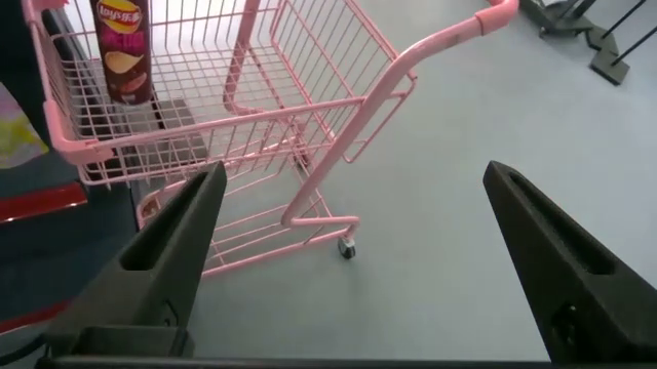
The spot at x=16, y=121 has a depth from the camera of 0.51 m.
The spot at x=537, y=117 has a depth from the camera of 1.84 m.
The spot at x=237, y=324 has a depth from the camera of 0.97 m.
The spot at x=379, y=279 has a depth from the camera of 1.15 m.
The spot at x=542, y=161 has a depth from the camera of 1.67 m.
